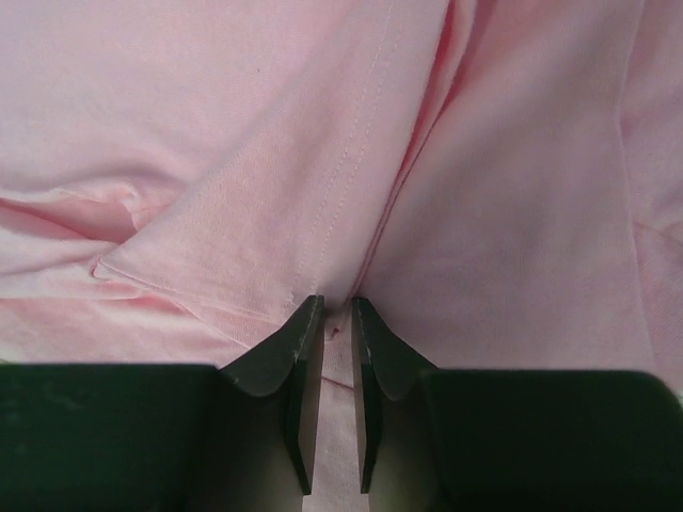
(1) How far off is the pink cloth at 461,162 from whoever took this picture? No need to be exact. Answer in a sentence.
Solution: The depth is 13 cm.
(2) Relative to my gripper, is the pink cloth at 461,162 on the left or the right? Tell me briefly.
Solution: Right, no doubt.
